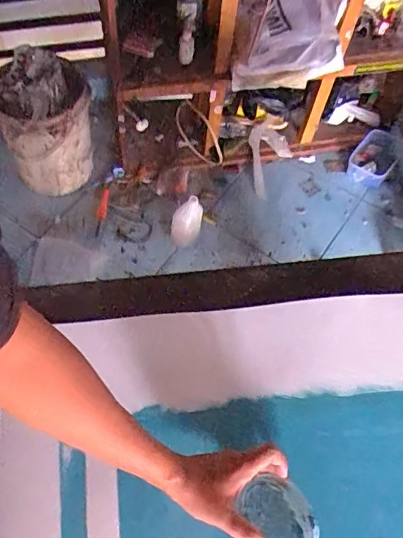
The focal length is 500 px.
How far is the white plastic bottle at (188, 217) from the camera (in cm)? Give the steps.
Edges: (191, 195), (182, 247)
Physical size: about 16.5 cm
Apparent size = sqrt((191 - 182)^2 + (247 - 195)^2) = 53 px
Distance from the camera = focal length * physical size / apparent size = 500 * 16.5 / 53 = 155.7 cm
